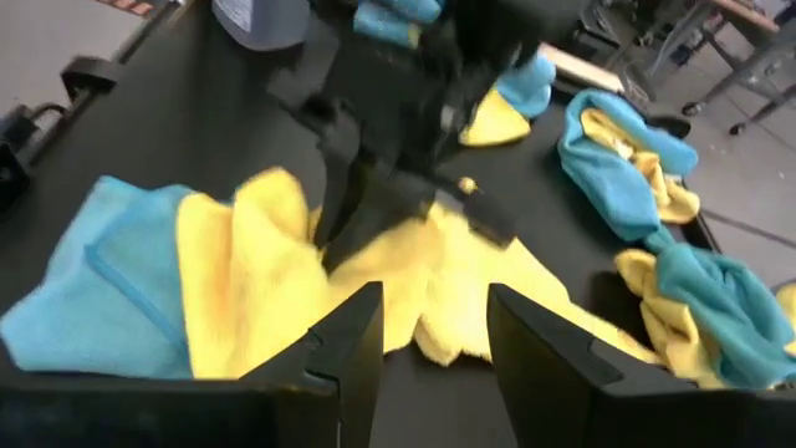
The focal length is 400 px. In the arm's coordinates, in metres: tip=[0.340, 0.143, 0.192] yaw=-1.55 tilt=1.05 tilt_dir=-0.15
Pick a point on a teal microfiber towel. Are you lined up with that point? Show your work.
Teal microfiber towel: pixel (95, 324)
Going straight down, the gripper lands at: (327, 437)
Gap right in the image ≈ -0.144 m
Gap up in the image ≈ 0.043 m
Image right, in the arm's axes = (cos(yaw), sin(yaw)) = (cos(-1.55), sin(-1.55)) = (0.021, -1.000)
Image up, in the arm's axes = (-sin(yaw), cos(yaw)) = (1.000, 0.021)
Move = gap right × image right + gap up × image up = -0.144 × (0.021, -1.000) + 0.043 × (1.000, 0.021) = (0.040, 0.145) m
New position = tip + move = (0.340, 0.143) + (0.040, 0.145) = (0.380, 0.288) m
Length of the move = √(0.040² + 0.145²) = 0.150 m
Lined up (within 0.02 m)? 0.150 ≥ 0.02, so no
